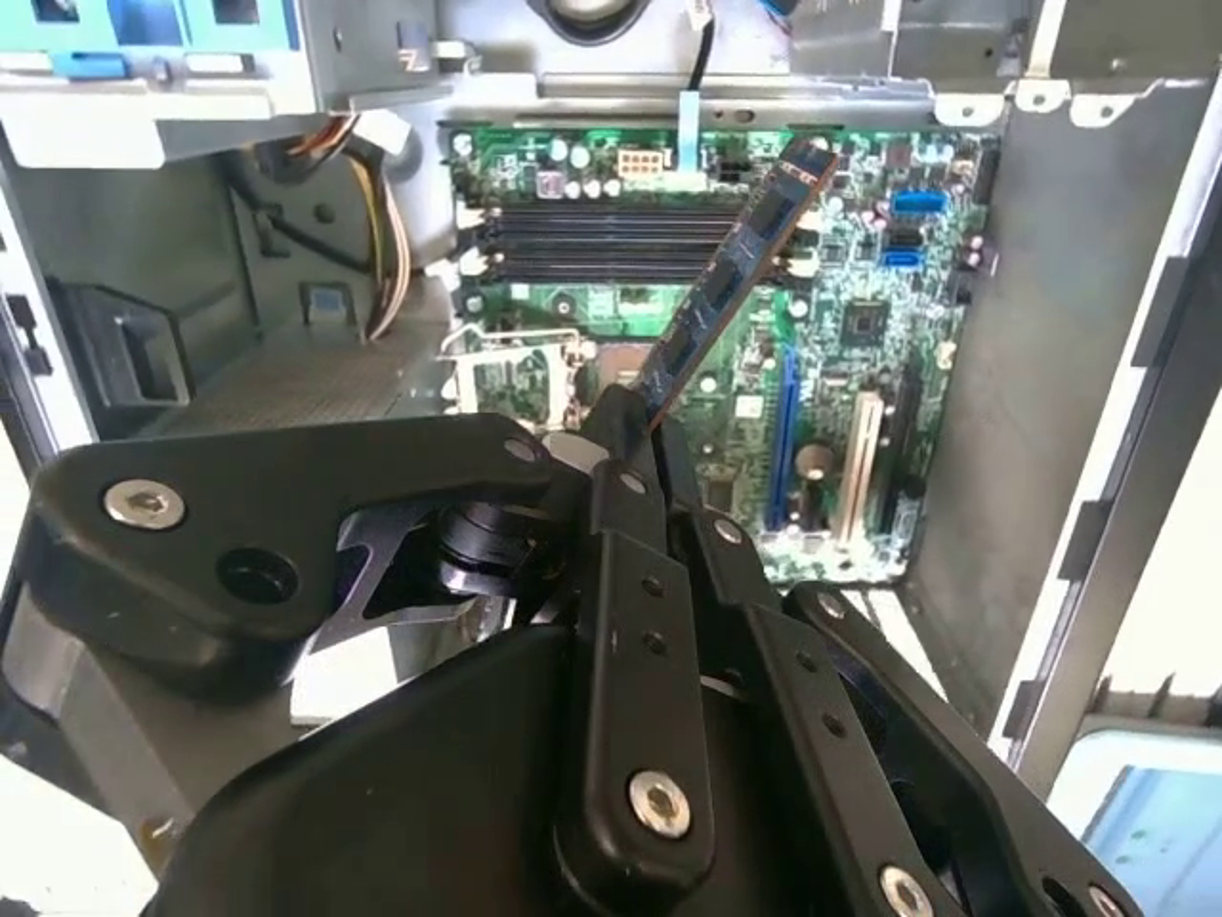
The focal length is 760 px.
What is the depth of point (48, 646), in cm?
6.7
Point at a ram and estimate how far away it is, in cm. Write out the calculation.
Pixel: (736, 277)
Edges: (648, 400), (816, 147)
Size in pixels = √((816 − 648)² + (400 − 147)²) = 304 px
Physical size ≈ 5.7 cm
Depth = focal length × physical size / size in pixels = 760 × 5.7 / 304 = 14.2 cm
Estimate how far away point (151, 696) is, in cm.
6.4
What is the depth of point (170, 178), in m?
0.299
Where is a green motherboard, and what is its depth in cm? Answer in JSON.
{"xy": [841, 325], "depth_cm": 37.0}
